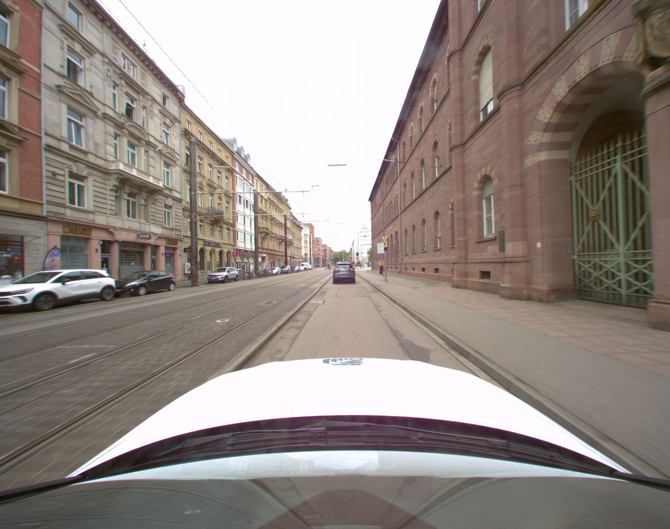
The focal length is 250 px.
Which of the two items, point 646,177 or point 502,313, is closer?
point 646,177

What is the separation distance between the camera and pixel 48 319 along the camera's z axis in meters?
8.15

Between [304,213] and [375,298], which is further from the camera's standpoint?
[304,213]

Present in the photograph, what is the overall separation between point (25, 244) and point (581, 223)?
24371 mm

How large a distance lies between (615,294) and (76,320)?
15.5 metres

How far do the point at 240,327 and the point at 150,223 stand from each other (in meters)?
21.2

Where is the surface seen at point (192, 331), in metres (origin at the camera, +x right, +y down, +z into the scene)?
(-3.28, 1.50, 5.57)

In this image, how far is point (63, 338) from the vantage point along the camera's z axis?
531cm

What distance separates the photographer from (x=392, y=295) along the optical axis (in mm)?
11221

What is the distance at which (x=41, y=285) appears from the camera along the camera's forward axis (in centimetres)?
987

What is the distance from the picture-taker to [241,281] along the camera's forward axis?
26.6 metres

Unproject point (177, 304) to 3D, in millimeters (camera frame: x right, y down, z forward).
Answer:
(-6502, 1626, 10037)

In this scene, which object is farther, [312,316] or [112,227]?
[112,227]

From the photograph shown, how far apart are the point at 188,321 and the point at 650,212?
10350mm

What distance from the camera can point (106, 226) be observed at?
17112 mm

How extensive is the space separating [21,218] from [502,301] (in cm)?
2238

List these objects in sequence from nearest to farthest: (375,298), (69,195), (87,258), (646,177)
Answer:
(646,177)
(375,298)
(69,195)
(87,258)

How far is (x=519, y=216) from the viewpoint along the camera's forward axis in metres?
8.64

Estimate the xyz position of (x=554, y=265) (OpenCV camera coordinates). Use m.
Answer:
(6.69, 0.09, 7.82)

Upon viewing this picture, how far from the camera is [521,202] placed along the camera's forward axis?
28.2 ft

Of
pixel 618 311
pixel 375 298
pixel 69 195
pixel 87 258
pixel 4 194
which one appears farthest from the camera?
pixel 87 258

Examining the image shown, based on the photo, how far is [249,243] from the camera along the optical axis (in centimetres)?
4232

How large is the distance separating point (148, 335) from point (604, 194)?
38.9ft
